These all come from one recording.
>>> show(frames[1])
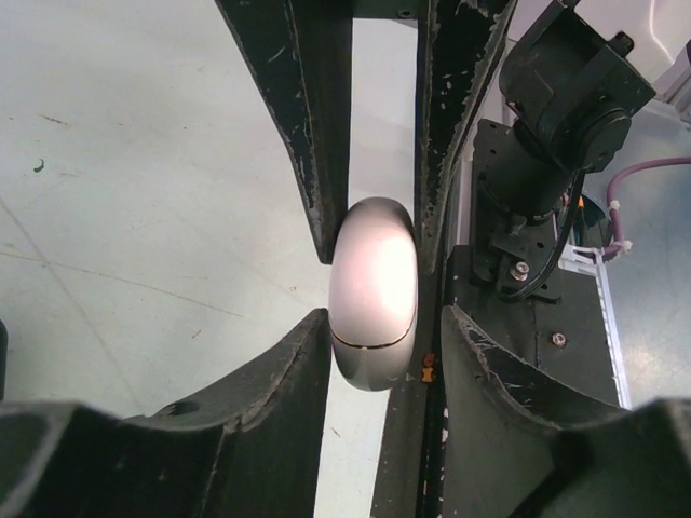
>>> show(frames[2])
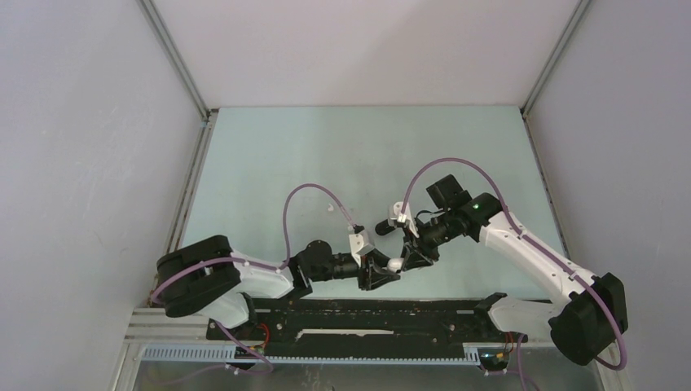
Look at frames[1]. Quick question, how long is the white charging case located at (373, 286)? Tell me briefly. around 0.053 m
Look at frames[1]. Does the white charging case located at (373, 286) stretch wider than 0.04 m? No
